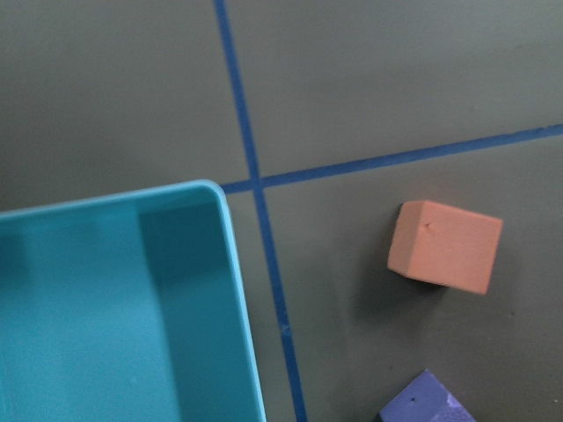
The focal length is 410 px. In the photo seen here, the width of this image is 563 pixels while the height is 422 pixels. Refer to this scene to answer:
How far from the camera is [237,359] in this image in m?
0.363

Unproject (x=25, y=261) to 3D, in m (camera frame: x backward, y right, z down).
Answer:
(-0.358, -0.225, 0.042)

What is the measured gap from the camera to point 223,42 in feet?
1.158

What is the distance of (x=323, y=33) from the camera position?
354 millimetres

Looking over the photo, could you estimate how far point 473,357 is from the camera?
364mm

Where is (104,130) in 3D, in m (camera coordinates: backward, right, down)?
(-0.354, -0.154, -0.072)

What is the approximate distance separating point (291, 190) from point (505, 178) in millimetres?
188

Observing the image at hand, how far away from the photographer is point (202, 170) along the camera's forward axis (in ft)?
1.165

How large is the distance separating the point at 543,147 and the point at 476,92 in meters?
0.076

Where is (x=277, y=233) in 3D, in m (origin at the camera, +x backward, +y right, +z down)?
(-0.358, -0.004, 0.018)

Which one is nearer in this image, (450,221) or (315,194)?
(450,221)

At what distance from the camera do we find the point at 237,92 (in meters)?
0.355

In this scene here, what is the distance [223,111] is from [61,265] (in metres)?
0.197

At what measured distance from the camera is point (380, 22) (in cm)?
35.5

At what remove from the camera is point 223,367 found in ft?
1.191

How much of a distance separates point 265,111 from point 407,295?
0.205m

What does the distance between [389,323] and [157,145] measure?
0.256m

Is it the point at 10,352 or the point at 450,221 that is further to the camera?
the point at 10,352

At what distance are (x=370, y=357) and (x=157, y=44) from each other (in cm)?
33.1

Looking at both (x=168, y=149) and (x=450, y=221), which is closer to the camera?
(x=450, y=221)

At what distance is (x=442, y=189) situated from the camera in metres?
0.359
